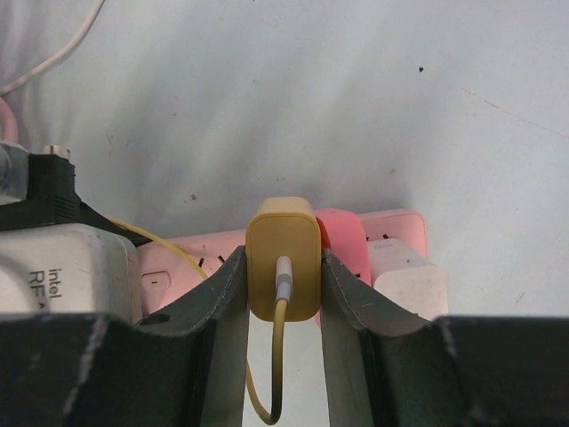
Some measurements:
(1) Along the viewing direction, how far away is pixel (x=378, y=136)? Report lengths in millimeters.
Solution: 228 mm
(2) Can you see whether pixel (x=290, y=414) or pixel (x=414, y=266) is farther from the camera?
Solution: pixel (x=290, y=414)
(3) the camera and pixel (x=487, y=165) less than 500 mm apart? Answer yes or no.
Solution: yes
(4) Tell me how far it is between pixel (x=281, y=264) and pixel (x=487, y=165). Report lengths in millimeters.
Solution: 173 mm
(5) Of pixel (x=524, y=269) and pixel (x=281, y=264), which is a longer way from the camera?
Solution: pixel (x=524, y=269)
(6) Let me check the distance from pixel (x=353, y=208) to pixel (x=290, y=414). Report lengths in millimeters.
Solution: 149 mm
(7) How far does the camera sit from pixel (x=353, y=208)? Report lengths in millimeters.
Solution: 231 mm
